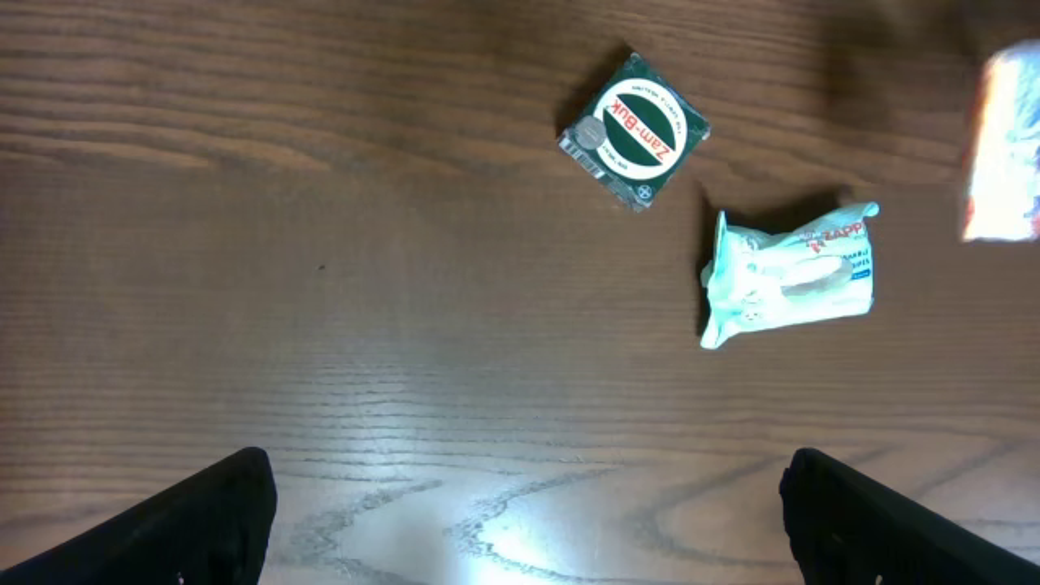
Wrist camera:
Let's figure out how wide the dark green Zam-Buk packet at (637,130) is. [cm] 6.2 centimeters.
